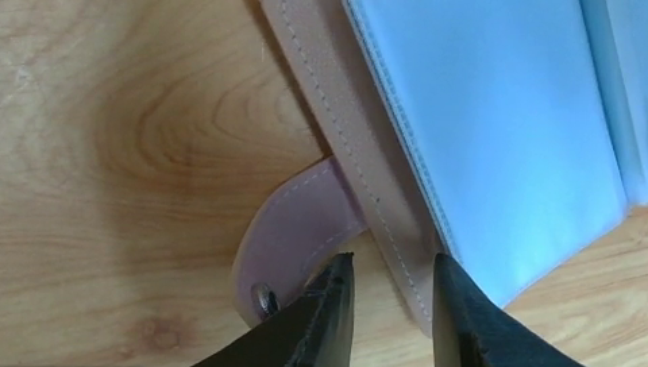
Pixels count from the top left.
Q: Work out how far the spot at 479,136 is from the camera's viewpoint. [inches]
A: 5.3 in.
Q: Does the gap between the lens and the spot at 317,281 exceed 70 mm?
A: Yep.
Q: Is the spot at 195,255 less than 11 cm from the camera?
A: Nope.
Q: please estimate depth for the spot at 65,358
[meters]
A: 0.139 m.
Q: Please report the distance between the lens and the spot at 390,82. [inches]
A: 4.8 in.
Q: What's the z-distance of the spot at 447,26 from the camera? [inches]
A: 4.9 in.
